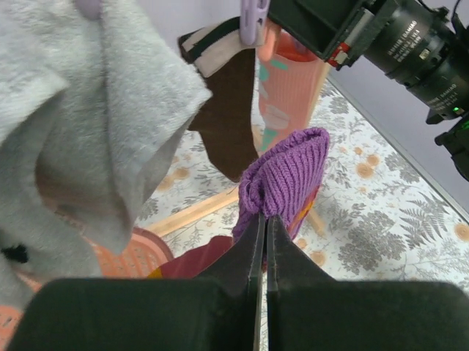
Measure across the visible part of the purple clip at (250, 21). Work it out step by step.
Real size ≈ 2.1 cm
Edges: (239, 21), (263, 23)
Size in the image = √((263 - 239)² + (23 - 21)²) = 24 px
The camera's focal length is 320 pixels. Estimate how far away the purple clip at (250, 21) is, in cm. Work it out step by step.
Distance from the camera = focal length · real size / size in the image = 320 · 2.1 / 24 = 28.0 cm
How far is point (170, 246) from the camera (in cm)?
54.5
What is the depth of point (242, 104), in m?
0.35
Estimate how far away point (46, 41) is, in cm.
14.5
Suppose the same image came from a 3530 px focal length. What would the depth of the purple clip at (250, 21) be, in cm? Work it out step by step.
Distance from the camera = focal length · real size / size in the image = 3530 · 2.1 / 24 = 308.9 cm
